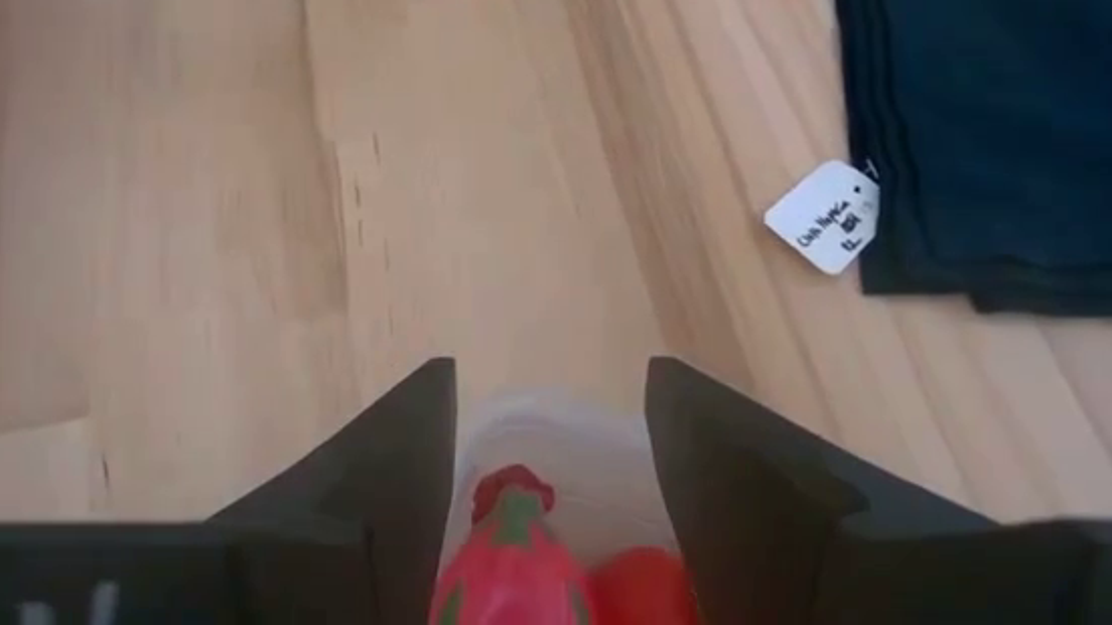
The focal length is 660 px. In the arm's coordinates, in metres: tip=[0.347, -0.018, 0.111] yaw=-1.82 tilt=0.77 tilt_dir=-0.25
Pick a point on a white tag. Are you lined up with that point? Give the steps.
White tag: pixel (822, 214)
Spot straight below the gripper: (534, 456)
Offset right in the picture ≈ 0.117 m
Offset up in the picture ≈ 0.096 m
Picture right, in the arm's axes = (cos(yaw), sin(yaw)) = (cos(-1.82), sin(-1.82)) = (-0.247, -0.969)
Picture up, in the arm's axes = (-sin(yaw), cos(yaw)) = (0.969, -0.247)
Move = offset right × picture right + offset up × picture up = 0.117 × (-0.247, -0.969) + 0.096 × (0.969, -0.247) = (0.064, -0.137) m
Target = tip + move = (0.347, -0.018) + (0.064, -0.137) = (0.411, -0.155) m
Distance to move = √(0.064² + (-0.137)²) = 0.151 m
Lined up (within 0.02 m)? 0.151 ≥ 0.02, so no
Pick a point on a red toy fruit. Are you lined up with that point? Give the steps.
Red toy fruit: pixel (510, 583)
Spot straight below the gripper: (534, 456)
Offset right in the picture ≈ -0.007 m
Offset up in the picture ≈ -0.034 m
Picture right, in the arm's axes = (cos(yaw), sin(yaw)) = (cos(-1.82), sin(-1.82)) = (-0.247, -0.969)
Picture up, in the arm's axes = (-sin(yaw), cos(yaw)) = (0.969, -0.247)
Move = offset right × picture right + offset up × picture up = -0.007 × (-0.247, -0.969) + (-0.034) × (0.969, -0.247) = (-0.031, 0.015) m
Target = tip + move = (0.347, -0.018) + (-0.031, 0.015) = (0.316, -0.003) m
Distance to move = √((-0.031)² + 0.015²) = 0.034 m
Lined up (within 0.02 m)? 0.034 ≥ 0.02, so no
